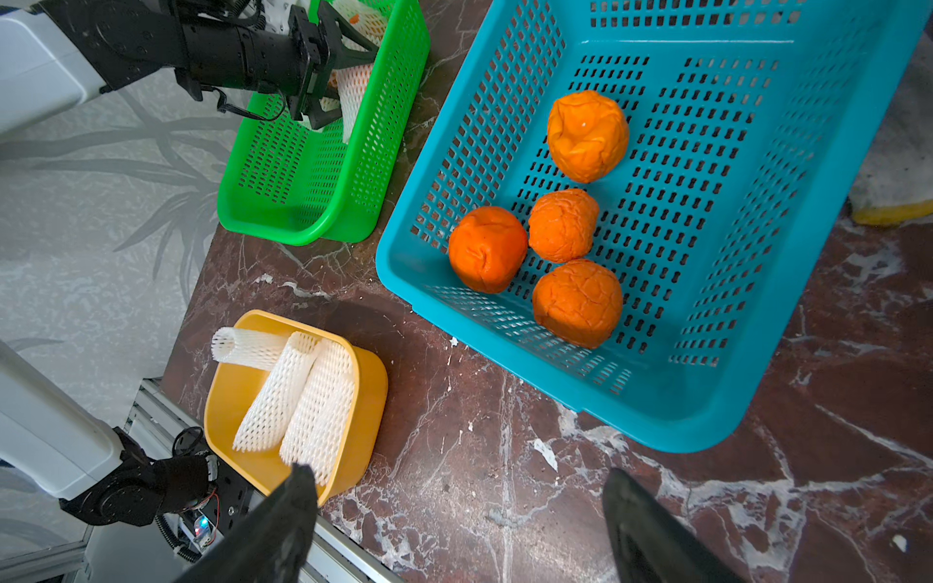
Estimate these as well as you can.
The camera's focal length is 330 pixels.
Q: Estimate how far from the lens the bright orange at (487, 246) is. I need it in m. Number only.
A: 0.278
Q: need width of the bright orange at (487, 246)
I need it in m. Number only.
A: 0.065
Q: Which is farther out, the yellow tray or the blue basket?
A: yellow tray
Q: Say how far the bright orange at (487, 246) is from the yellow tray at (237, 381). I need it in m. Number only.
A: 0.389
